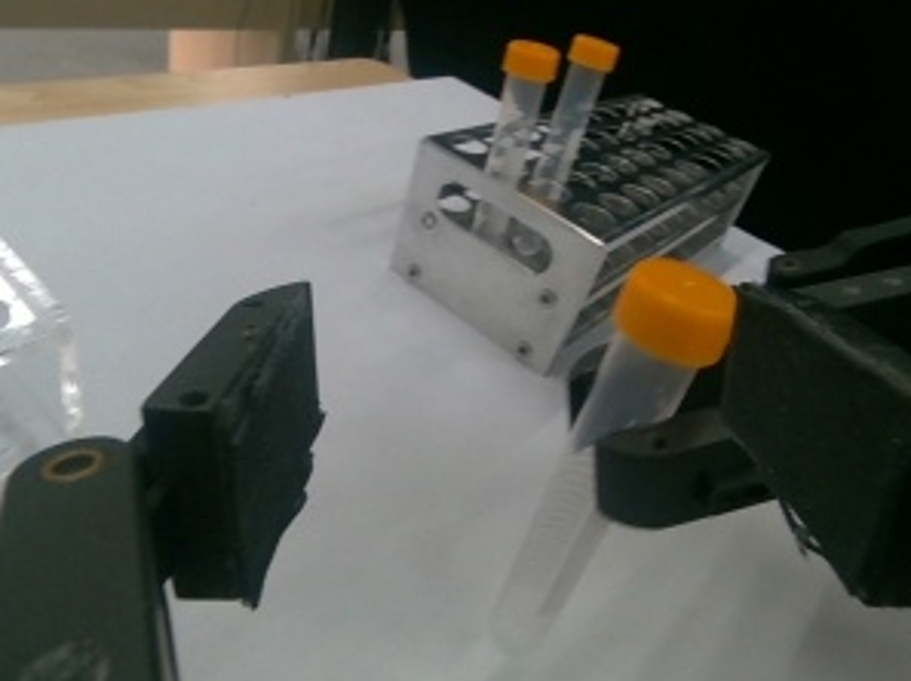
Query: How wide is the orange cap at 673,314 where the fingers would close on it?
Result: approximately 20 millimetres
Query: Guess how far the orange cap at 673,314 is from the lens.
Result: approximately 114 millimetres
